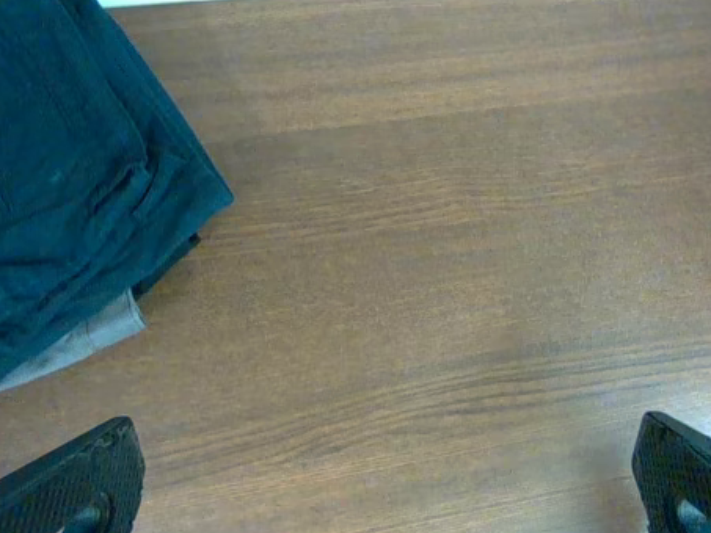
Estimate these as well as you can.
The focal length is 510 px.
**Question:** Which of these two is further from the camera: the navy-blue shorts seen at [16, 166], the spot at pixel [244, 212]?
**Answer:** The spot at pixel [244, 212].

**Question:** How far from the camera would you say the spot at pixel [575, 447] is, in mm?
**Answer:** Its depth is about 407 millimetres.

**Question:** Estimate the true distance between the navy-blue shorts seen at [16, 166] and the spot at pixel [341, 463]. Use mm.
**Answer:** Approximately 323 millimetres.

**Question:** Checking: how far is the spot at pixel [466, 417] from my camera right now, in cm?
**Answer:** The depth is 41.1 centimetres.

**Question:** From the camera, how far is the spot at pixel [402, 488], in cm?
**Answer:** About 39.7 centimetres.

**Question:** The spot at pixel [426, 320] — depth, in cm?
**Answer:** 43.1 centimetres or so.

